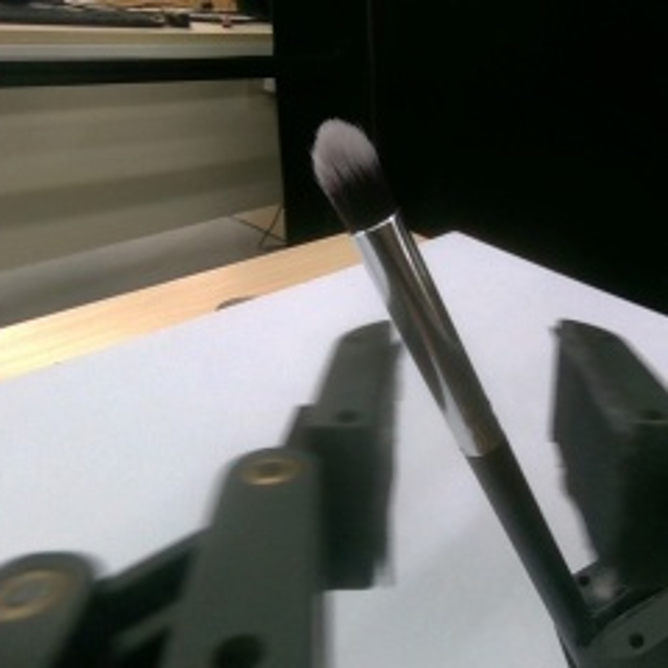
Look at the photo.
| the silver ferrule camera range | 8 centimetres |
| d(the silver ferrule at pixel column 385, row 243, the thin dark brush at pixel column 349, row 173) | 1 centimetre |
